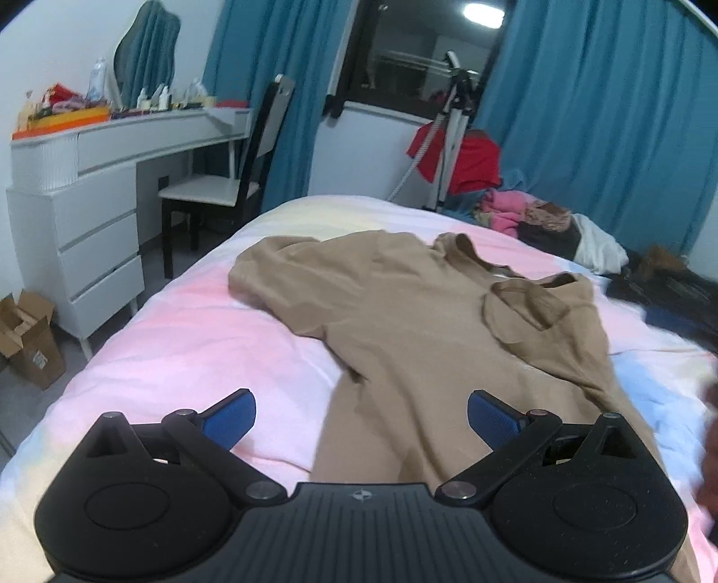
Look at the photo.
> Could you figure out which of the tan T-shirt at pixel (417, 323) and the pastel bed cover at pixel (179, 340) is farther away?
tan T-shirt
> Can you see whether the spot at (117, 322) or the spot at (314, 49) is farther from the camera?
spot at (314, 49)
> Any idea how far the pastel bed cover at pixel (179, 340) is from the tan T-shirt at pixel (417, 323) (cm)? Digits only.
22.9
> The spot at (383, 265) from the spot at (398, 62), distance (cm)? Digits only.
167.1
